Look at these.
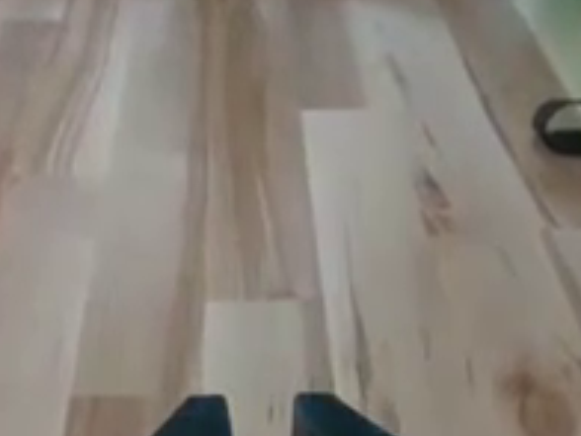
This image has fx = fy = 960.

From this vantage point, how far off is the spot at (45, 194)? 16.1 inches.
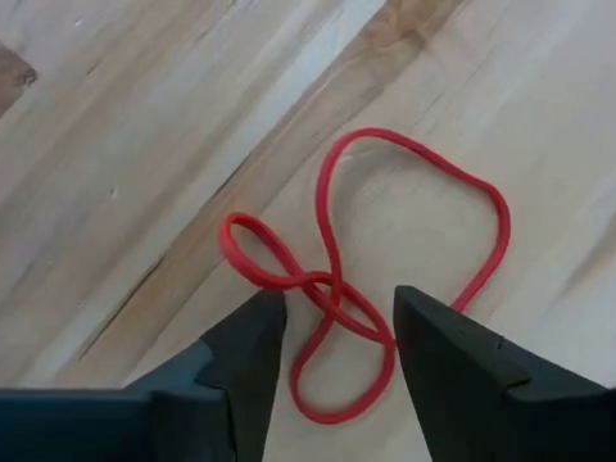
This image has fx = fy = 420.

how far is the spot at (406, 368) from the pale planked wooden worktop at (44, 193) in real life 3.5 inches.
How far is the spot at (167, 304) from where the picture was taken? 4.0 inches.
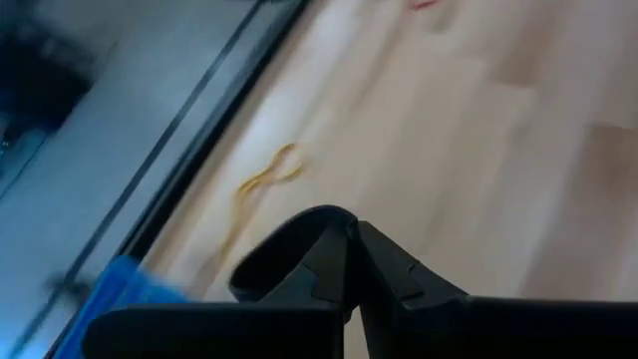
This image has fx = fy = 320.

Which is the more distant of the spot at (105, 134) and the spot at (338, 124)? The spot at (105, 134).
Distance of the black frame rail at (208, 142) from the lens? 14.3 inches.
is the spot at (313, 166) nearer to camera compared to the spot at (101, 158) Yes.
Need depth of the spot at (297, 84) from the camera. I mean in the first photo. 19.6 inches.
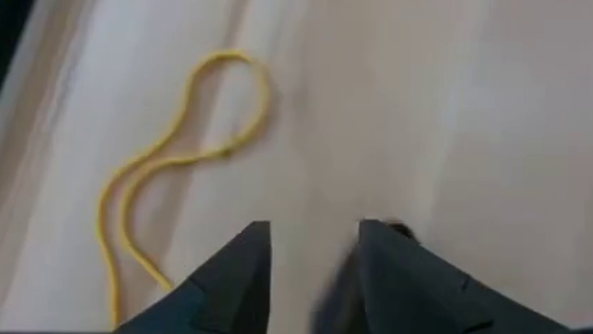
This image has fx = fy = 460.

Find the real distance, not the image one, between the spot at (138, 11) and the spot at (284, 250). 4.6 inches.
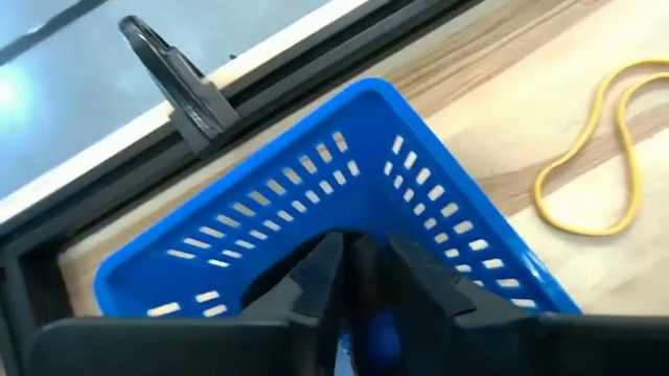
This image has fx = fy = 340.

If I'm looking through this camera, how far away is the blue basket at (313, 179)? 5.2 inches.
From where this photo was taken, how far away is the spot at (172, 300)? 4.9 inches.
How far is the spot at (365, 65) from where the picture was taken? 6.5 inches.
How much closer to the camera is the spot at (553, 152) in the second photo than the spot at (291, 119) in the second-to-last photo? 1.8 inches.
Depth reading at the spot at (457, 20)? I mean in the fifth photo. 6.5 inches.
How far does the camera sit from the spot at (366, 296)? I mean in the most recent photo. 4.2 inches.
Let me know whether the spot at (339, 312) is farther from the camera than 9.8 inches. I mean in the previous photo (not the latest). No.
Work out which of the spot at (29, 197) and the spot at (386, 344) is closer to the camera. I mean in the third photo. The spot at (386, 344).
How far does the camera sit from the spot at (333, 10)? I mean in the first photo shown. 22.5 inches.
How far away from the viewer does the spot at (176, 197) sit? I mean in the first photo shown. 16.1 inches.
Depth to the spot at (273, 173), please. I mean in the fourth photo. 6.6 inches.
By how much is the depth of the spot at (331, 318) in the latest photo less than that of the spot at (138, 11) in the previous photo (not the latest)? 4.8 inches.
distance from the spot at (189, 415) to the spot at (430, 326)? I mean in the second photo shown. 2.1 inches.
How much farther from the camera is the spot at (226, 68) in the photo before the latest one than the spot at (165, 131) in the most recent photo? 1.0 inches.
